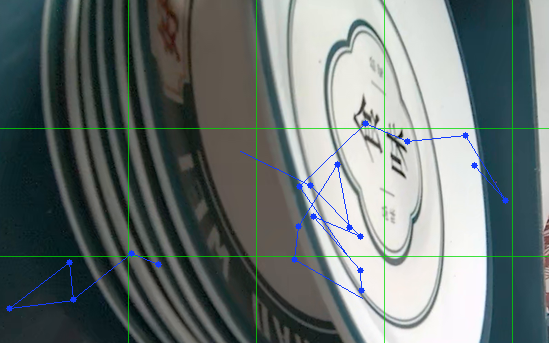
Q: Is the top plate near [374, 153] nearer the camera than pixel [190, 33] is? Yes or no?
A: No.
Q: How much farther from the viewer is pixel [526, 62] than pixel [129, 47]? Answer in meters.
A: 0.152
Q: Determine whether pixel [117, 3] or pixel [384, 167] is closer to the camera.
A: pixel [117, 3]
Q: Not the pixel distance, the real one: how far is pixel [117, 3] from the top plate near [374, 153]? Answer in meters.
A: 0.089
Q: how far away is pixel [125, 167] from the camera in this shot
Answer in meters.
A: 0.096
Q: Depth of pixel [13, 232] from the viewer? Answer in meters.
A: 0.113
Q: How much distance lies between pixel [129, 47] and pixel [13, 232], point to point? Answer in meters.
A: 0.055
